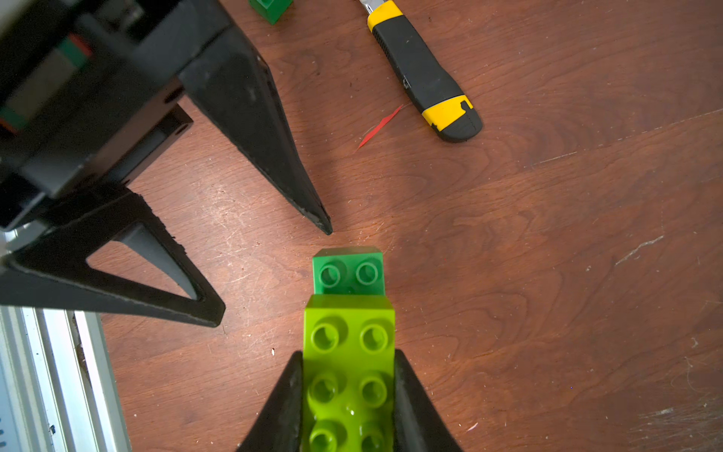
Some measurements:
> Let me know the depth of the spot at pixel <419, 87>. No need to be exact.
23 cm
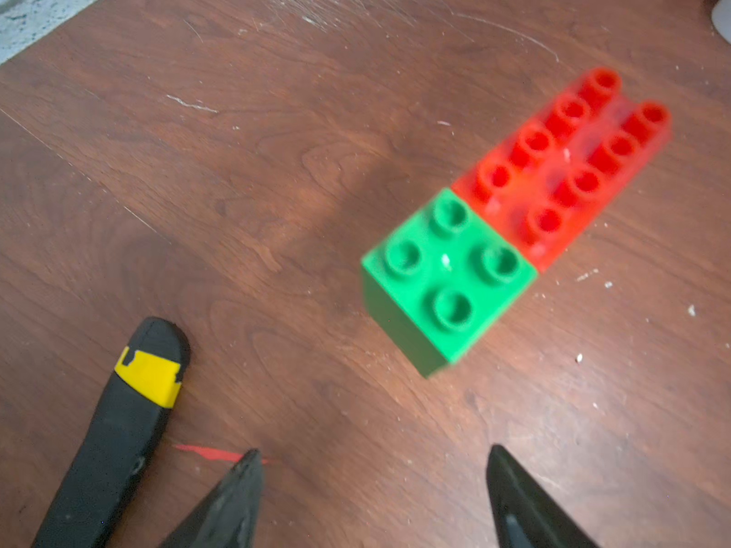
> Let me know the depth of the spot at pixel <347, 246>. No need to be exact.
23 cm
